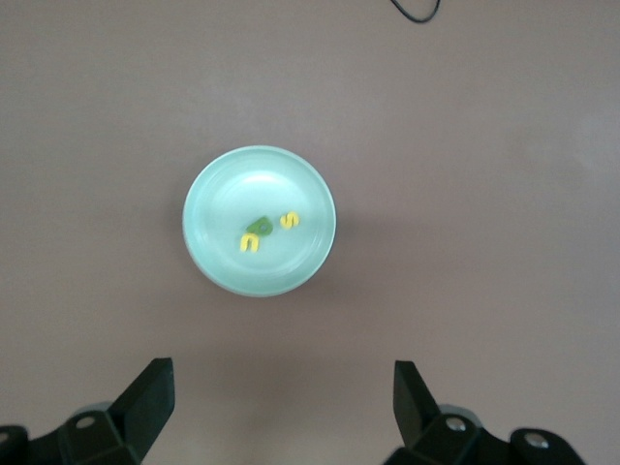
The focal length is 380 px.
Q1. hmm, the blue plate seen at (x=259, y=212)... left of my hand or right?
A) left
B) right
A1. A

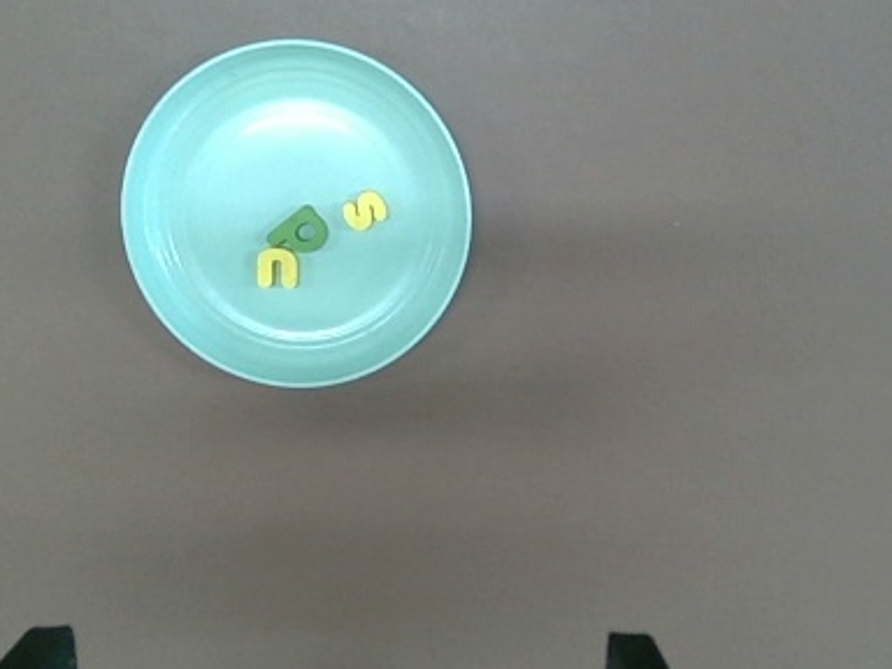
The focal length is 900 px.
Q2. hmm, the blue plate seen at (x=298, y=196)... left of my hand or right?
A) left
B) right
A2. A

